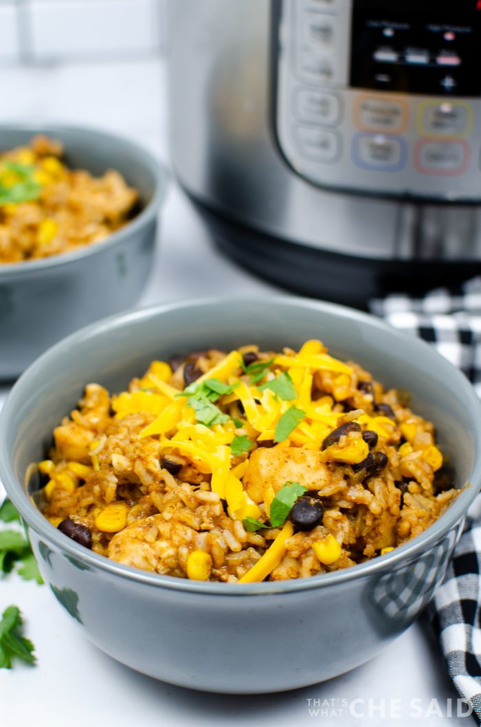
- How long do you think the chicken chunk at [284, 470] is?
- The estimated length of the chicken chunk at [284, 470] is 2.9 cm.
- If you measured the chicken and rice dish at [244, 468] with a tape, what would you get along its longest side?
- Lengthwise, the chicken and rice dish at [244, 468] comes in at around 14.3 cm.
